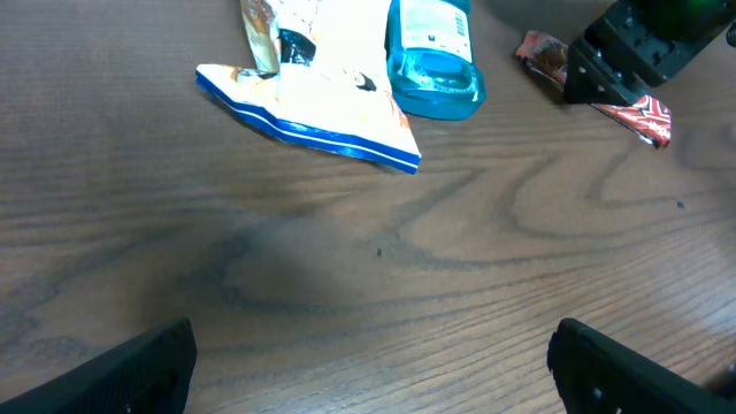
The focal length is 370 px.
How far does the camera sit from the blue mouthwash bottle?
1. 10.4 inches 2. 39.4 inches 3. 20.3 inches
1
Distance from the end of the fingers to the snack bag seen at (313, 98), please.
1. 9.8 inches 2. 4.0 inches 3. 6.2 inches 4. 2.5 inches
3
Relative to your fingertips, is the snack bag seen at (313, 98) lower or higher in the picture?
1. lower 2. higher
2
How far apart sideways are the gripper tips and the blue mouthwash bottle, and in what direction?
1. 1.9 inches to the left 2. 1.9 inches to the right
2
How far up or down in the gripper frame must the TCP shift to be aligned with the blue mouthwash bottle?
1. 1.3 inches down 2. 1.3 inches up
2
